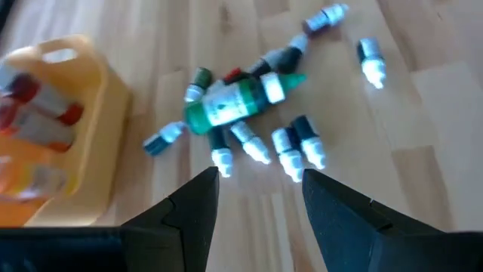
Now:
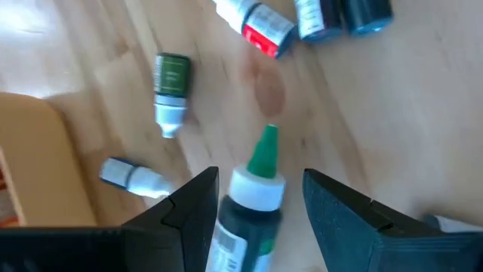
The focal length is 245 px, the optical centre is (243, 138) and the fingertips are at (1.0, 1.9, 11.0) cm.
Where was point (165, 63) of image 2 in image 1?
[200, 71]
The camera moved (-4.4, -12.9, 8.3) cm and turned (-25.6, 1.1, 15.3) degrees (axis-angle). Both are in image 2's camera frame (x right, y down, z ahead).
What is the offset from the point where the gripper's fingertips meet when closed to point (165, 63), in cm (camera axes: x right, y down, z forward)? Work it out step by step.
Same point in image 1: (200, 71)
Lens distortion: small
Without the rotation = (200, 71) rotated by (25.6, -1.1, -15.3) degrees = (146, -53)
Shift in y = -53 - 63 = -116 px
Pixels from centre = -53 - 138 = -191 px
Depth = (focal length * move down - pixels from centre * move ahead) / shift = (245 * (-12.9) - (-191) * 8.3) / (-116) = (-3160.5 - (-1585.3)) / (-116) = -1575.2 / (-116) = 13.6 cm
Right of the camera = (x - centre x) * depth / focal length = (165 - 243) * 13.6 / 245 = -4.3 cm
Down from the camera = (y - centre y) * depth / focal length = (63 - 138) * 13.6 / 245 = -4.2 cm
From the fingertips = (right, down, depth) - fingertips = (-4.3, -4.2, 13.6) - (1.0, 1.9, 11.0) = (-5.3, -6.1, 2.6) cm
Would the fingertips close on that exact spot? no
